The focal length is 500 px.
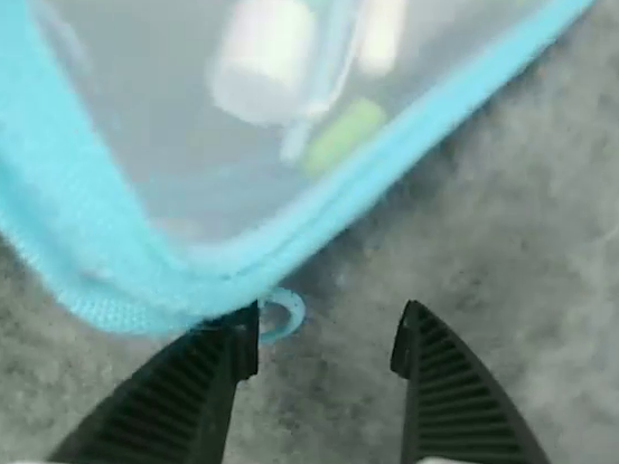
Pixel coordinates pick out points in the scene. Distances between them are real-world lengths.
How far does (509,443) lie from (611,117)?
16.3 centimetres

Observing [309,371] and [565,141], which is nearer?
[309,371]

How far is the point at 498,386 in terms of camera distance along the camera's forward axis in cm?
9.9

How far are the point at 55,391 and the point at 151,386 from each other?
0.213 feet

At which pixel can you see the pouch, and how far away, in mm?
[272, 134], 167 mm

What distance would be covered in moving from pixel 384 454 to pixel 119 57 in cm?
15.1

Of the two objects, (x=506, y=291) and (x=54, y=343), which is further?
(x=506, y=291)

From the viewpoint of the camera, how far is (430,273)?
0.562 ft

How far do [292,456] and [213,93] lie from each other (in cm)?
11.8

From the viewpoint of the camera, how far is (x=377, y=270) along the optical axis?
168mm

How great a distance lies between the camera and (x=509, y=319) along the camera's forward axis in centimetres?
17.4

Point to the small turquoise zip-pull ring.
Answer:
(279, 312)

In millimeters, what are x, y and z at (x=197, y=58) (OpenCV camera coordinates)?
(-37, -57, 167)

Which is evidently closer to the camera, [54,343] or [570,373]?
[54,343]

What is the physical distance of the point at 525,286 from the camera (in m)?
0.178

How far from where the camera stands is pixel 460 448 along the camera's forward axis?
8.3 cm

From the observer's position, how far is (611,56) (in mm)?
204

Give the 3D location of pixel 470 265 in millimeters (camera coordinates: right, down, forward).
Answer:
(56, 12, 175)

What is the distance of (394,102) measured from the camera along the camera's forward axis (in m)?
0.184
